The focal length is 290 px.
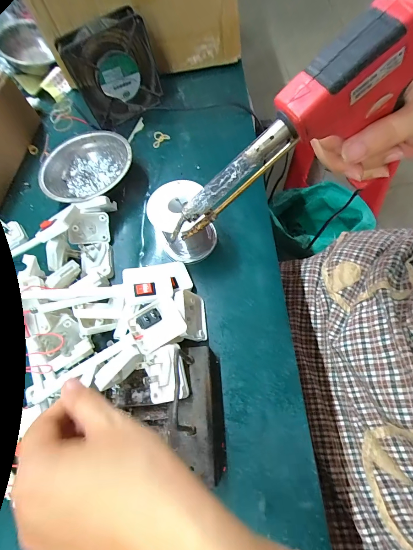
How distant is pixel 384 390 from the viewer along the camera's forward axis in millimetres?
290

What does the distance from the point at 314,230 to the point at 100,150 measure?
0.663 meters

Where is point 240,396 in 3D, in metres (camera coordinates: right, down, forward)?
(0.032, 0.115, 0.272)

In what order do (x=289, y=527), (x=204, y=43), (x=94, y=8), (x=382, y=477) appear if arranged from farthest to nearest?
1. (x=204, y=43)
2. (x=94, y=8)
3. (x=382, y=477)
4. (x=289, y=527)

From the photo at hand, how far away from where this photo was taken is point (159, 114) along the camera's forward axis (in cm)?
44.7

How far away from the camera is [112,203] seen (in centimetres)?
38.3

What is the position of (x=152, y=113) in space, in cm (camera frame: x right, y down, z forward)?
(-8.4, -25.1, 44.8)

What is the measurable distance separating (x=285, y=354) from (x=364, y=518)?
190 mm

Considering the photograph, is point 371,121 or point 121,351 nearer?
point 371,121

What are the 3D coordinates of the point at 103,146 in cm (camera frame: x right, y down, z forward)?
(-15.1, -18.9, 42.4)

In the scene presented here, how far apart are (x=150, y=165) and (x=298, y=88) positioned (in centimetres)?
29.4

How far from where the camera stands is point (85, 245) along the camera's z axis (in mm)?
354

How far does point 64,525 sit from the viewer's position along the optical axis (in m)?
0.140

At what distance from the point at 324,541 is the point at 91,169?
48.9 cm

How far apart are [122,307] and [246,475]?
18.5 cm

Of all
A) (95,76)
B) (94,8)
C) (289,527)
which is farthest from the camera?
(94,8)

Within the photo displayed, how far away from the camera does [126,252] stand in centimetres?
36.0

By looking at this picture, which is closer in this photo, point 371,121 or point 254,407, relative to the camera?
point 371,121

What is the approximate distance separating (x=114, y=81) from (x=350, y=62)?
38.1 cm

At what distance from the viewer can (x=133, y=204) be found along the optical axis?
0.397 meters

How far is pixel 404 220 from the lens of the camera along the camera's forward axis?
1.753 ft

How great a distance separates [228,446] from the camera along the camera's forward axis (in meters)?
0.254

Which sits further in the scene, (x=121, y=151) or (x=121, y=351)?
(x=121, y=151)
